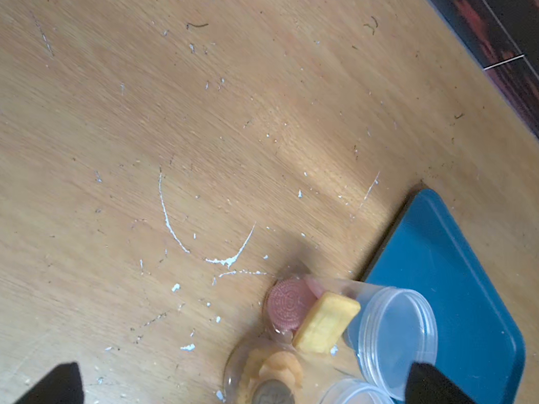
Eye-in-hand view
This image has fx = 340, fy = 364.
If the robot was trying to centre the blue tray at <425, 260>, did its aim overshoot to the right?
No.
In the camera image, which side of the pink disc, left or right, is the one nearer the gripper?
Left.
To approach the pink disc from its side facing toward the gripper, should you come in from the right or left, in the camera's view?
Left.
